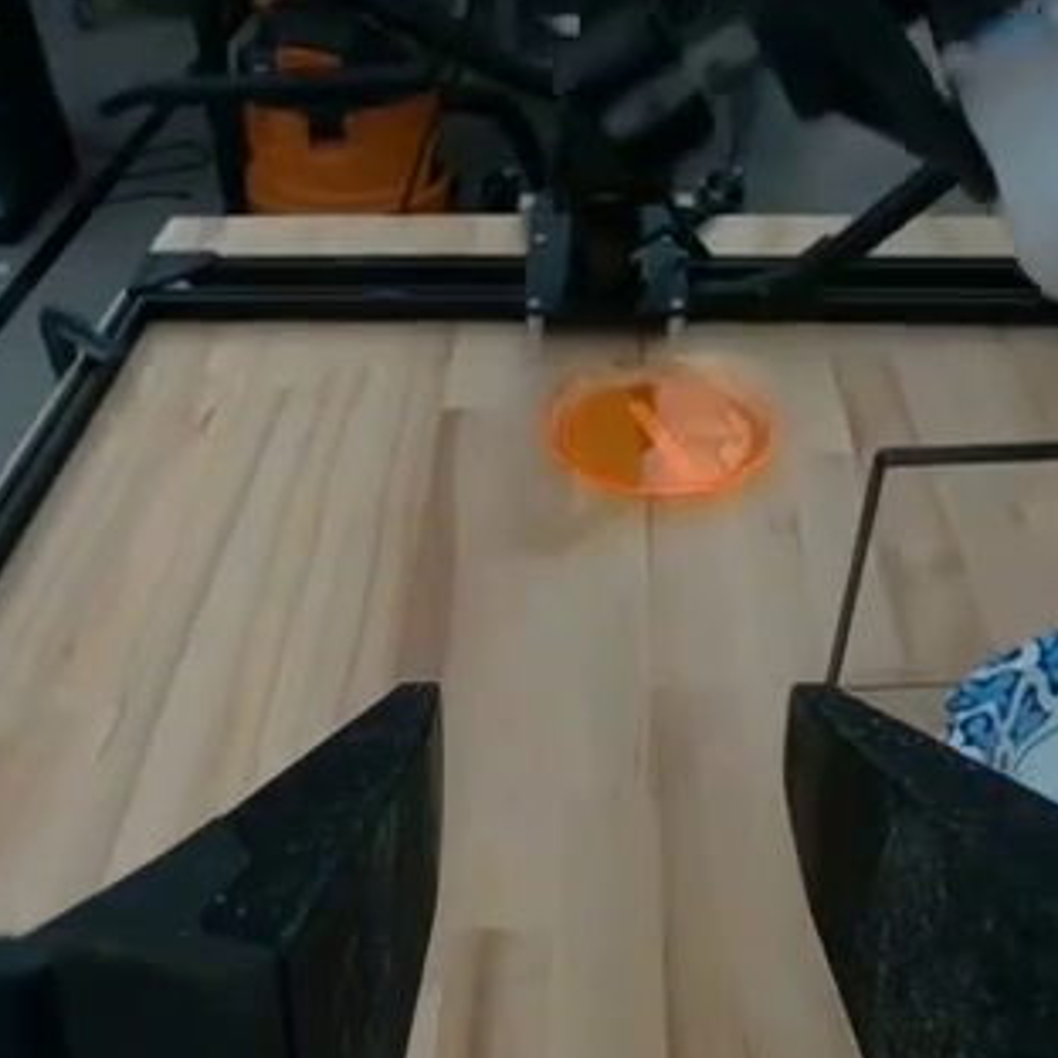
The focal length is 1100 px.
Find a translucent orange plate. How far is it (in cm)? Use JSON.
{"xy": [656, 428], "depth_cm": 74.5}
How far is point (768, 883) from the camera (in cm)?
48.9
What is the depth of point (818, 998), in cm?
44.9
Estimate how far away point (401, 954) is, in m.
0.086
